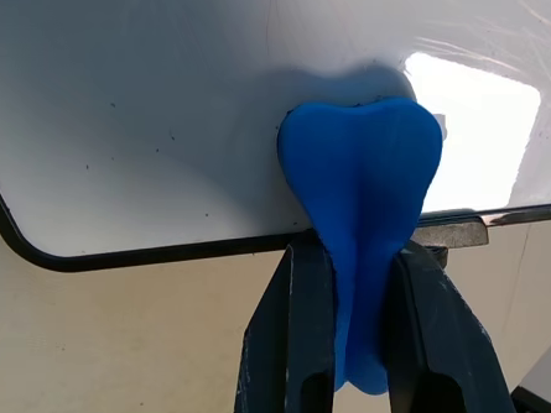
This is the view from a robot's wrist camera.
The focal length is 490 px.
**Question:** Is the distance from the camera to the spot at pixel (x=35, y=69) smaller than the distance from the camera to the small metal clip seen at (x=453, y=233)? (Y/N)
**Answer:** Y.

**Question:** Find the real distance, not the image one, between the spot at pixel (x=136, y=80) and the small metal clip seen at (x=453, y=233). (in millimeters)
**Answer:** Measured in 3D, the distance from the spot at pixel (x=136, y=80) to the small metal clip seen at (x=453, y=233) is 87 mm.

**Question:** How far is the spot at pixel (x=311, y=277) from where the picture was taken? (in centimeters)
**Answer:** Relative to the camera, the spot at pixel (x=311, y=277) sits at a depth of 9.7 cm.

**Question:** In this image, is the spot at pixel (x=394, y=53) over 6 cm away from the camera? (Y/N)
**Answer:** Y.

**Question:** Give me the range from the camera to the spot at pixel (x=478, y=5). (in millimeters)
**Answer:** The camera sees the spot at pixel (x=478, y=5) at a depth of 100 mm.

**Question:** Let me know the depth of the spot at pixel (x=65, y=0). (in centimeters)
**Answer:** The camera is separated from the spot at pixel (x=65, y=0) by 9.7 cm.

